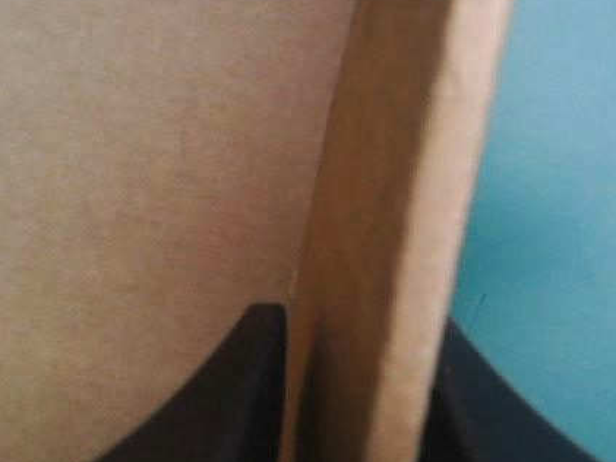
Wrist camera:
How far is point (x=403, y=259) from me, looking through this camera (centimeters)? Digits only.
7.6
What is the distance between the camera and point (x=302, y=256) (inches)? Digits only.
6.3
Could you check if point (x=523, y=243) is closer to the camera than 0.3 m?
Yes
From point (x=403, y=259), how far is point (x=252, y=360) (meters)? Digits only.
0.032
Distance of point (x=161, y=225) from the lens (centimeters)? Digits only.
16.7
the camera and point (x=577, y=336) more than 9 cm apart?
Yes
